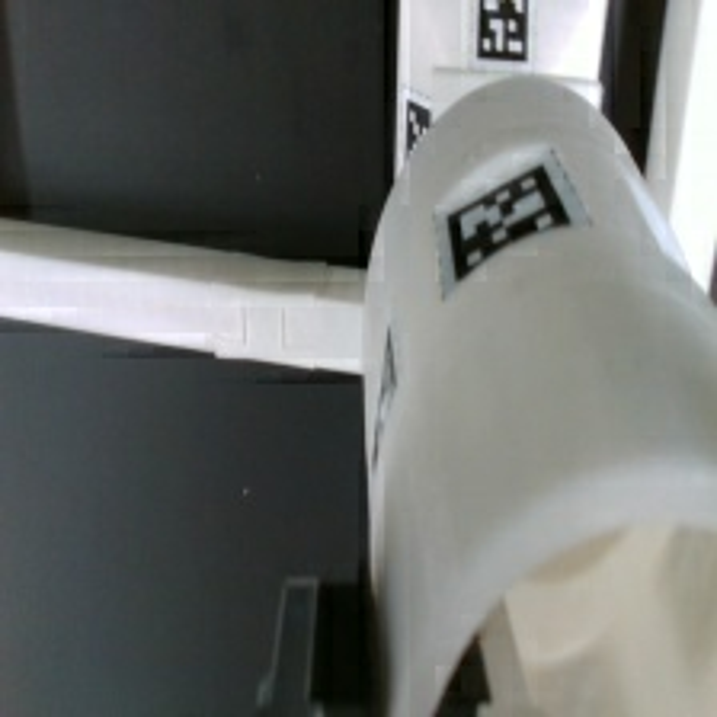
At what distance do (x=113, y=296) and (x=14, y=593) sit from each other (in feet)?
0.595

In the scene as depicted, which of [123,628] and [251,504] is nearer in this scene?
[251,504]

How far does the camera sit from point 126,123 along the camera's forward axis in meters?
0.265

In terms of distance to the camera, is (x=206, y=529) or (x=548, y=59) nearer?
(x=548, y=59)

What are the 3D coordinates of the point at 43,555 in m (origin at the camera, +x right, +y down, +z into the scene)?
(-0.211, 0.075, 0.334)

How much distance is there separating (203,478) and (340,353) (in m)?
0.114

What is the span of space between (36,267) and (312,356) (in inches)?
5.63

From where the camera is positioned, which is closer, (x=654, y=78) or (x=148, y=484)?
(x=654, y=78)

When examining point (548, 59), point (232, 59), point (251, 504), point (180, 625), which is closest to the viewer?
point (548, 59)

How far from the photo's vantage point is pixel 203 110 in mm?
258

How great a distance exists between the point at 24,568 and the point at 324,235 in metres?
0.249

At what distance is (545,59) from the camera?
0.688 feet

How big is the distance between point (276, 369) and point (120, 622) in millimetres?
158

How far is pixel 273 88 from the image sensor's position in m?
0.252

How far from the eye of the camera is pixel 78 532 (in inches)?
12.86

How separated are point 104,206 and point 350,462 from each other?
0.157 m

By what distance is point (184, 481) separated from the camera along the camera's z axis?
308 millimetres

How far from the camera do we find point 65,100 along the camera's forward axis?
0.266 m

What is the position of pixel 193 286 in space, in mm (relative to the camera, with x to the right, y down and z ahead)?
(-83, -18, 247)

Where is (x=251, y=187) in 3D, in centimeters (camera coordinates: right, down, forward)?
(-5.9, -4.9, 26.4)

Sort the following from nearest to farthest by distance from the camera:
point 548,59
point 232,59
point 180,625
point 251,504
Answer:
point 548,59, point 232,59, point 251,504, point 180,625

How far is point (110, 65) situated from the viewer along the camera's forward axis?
0.850ft

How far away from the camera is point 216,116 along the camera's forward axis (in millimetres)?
258
